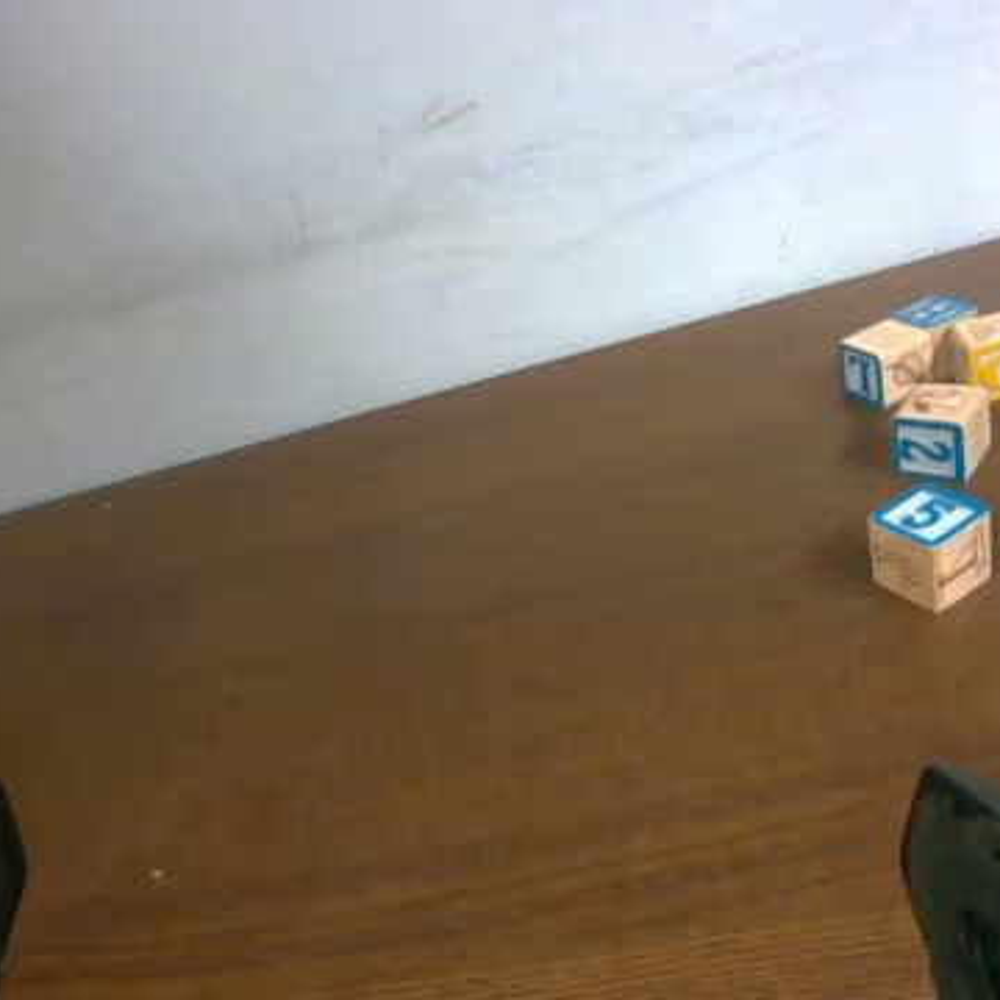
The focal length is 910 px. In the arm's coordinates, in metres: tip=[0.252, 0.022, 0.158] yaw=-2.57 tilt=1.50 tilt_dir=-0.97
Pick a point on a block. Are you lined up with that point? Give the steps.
Block: pixel (931, 526)
Spot straight below the gripper: below the image
Gap right in the image ≈ 0.129 m
Gap up in the image ≈ 0.208 m
Image right, in the arm's axes = (cos(yaw), sin(yaw)) = (cos(-2.57), sin(-2.57)) = (-0.841, -0.541)
Image up, in the arm's axes = (-sin(yaw), cos(yaw)) = (0.541, -0.841)
Move = gap right × image right + gap up × image up = 0.129 × (-0.841, -0.541) + 0.208 × (0.541, -0.841) = (0.004, -0.245) m
Target = tip + move = (0.252, 0.022) + (0.004, -0.245) = (0.256, -0.223) m
Length of the move = √(0.004² + (-0.245)²) = 0.245 m
Lined up (within 0.02 m)? 0.245 ≥ 0.02, so no
